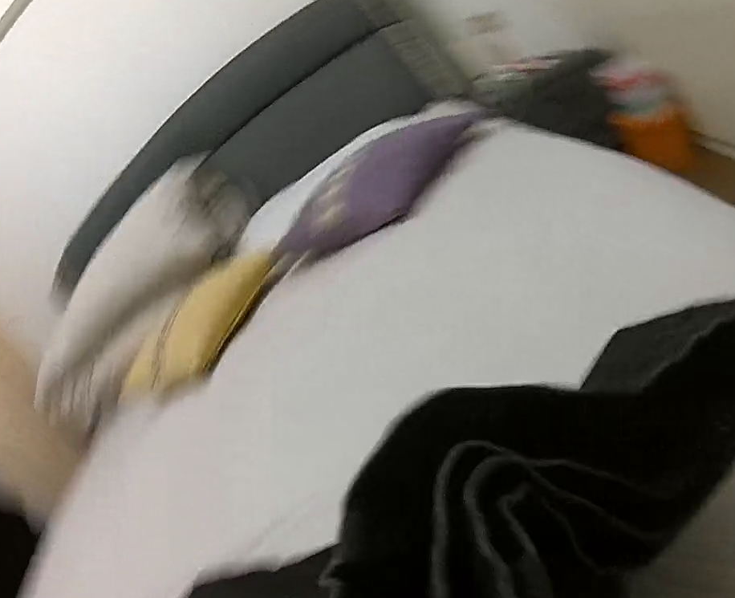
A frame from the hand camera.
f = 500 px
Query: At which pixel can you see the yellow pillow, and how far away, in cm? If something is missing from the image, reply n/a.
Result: <201, 318>, 101.0 centimeters
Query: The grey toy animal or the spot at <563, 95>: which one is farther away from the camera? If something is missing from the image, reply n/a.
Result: n/a
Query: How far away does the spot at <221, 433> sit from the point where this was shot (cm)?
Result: 66.6
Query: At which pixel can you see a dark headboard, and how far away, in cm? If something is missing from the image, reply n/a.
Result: <288, 63>, 181.8 centimeters
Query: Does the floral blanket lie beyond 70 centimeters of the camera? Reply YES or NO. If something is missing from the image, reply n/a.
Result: n/a
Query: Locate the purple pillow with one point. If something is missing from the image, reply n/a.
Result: <385, 182>
